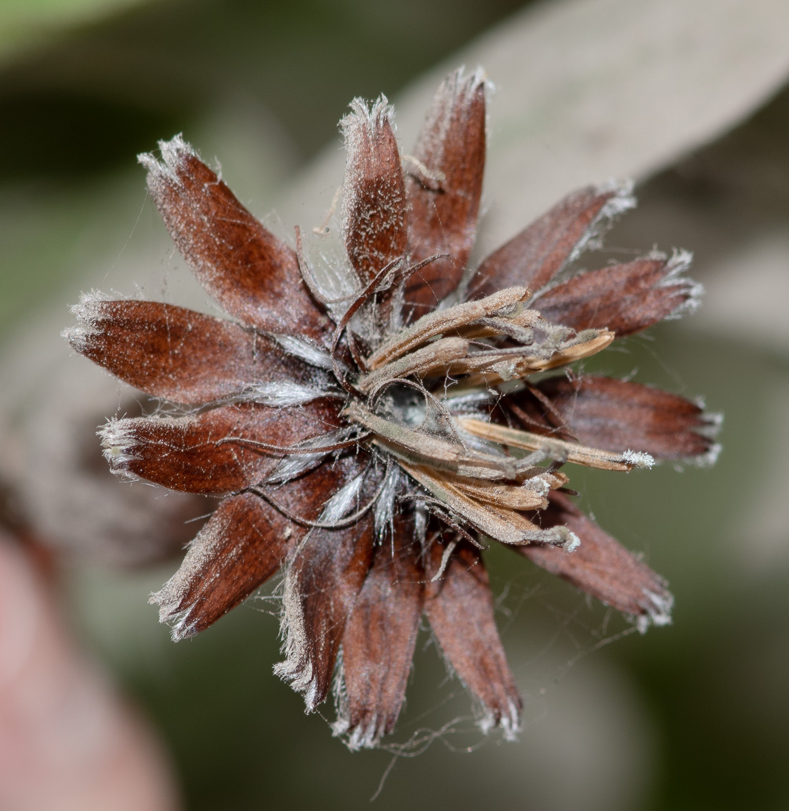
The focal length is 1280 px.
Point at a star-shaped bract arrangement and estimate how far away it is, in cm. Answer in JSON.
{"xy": [393, 411], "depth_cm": 2.5}
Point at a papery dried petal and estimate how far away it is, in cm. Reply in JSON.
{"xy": [182, 353], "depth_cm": 2.4}
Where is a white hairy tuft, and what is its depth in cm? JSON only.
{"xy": [281, 393], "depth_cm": 2.4}
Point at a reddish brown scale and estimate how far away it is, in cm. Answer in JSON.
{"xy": [446, 190], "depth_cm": 2.5}
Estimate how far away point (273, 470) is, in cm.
2.4
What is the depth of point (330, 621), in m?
0.024
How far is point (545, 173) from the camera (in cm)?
3.1
